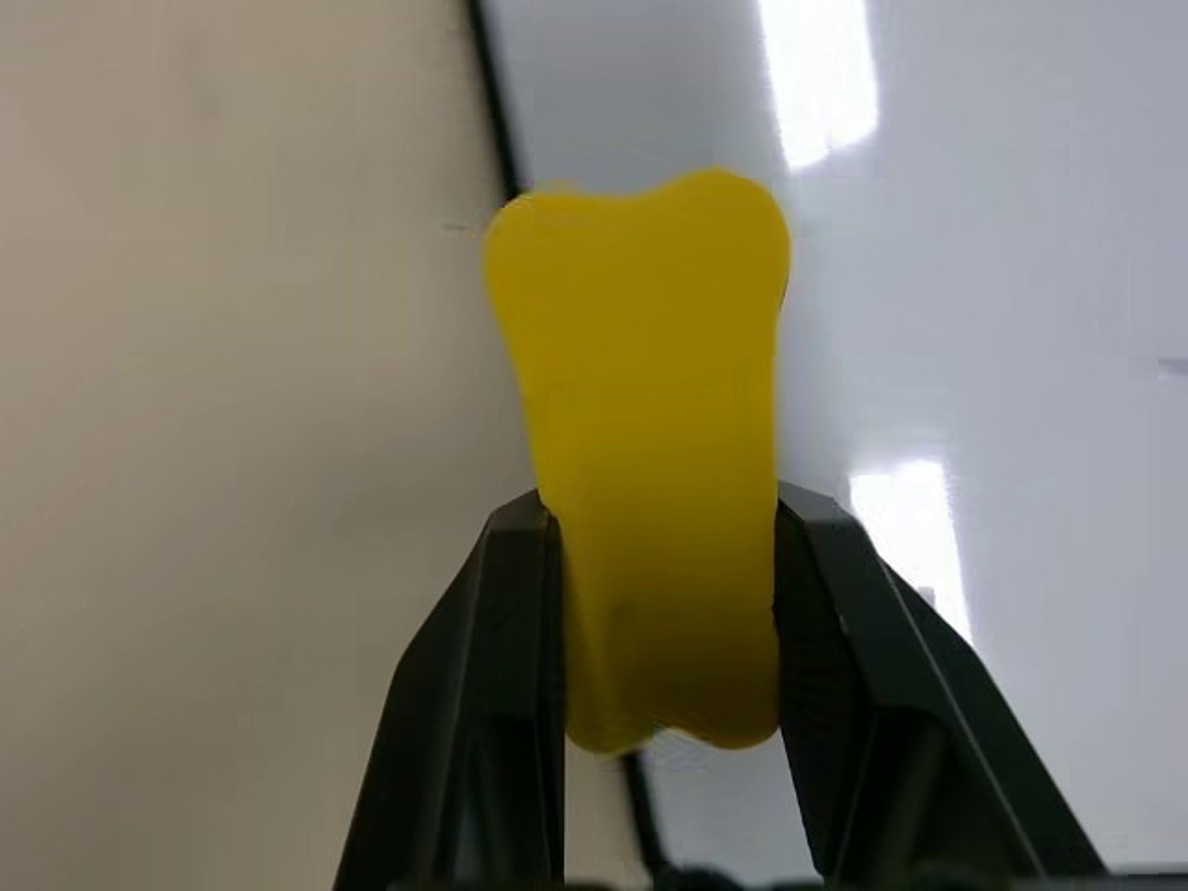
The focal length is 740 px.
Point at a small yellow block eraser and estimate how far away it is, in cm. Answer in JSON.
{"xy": [637, 305], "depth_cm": 7.8}
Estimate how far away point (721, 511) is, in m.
0.08
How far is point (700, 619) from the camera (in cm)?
7.9
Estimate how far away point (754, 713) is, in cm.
8.0
